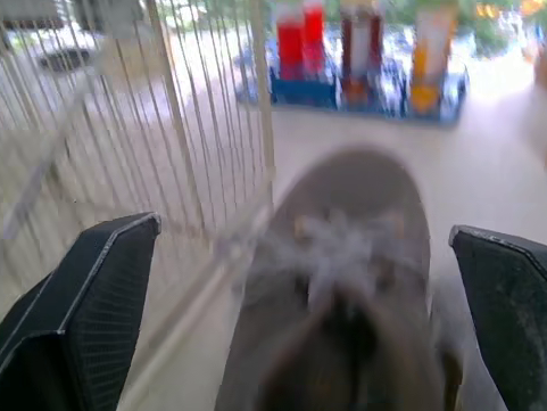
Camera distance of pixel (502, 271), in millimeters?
I'd estimate 84 mm.
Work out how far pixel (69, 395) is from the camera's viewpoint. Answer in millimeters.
63 mm or so.
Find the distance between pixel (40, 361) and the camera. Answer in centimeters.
About 5.9 cm from the camera.
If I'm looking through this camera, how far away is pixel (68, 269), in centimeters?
Depth: 7.0 cm.
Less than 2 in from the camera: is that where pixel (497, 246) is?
no
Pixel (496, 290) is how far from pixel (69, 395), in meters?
It's about 0.077 m.
